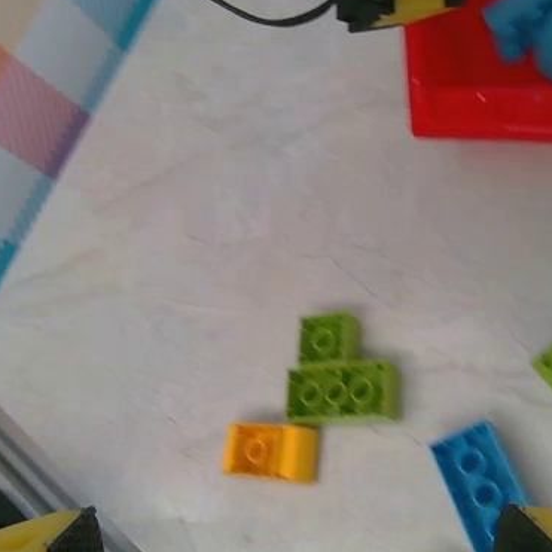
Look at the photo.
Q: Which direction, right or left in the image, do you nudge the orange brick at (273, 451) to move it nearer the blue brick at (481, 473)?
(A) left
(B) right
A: (B) right
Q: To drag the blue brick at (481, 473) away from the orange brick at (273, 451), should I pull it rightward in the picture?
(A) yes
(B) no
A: (A) yes
